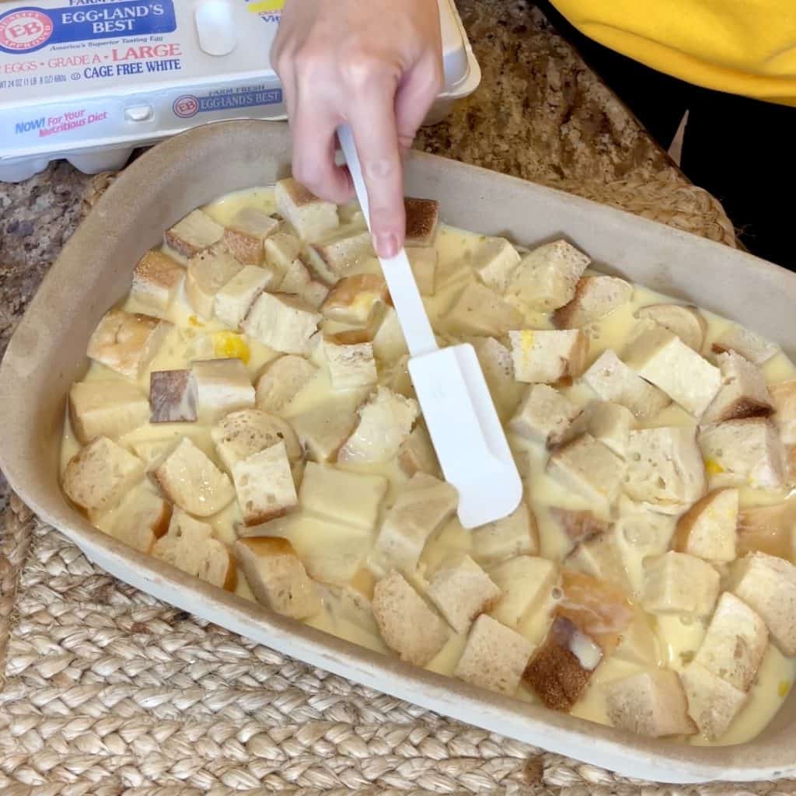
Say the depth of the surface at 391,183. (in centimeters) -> 68.6
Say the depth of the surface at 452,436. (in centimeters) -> 73.6
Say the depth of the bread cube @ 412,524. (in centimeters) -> 71.9
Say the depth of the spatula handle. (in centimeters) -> 75.0
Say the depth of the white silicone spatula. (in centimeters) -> 73.6
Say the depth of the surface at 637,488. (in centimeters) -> 75.7
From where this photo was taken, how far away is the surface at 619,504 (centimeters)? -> 75.7
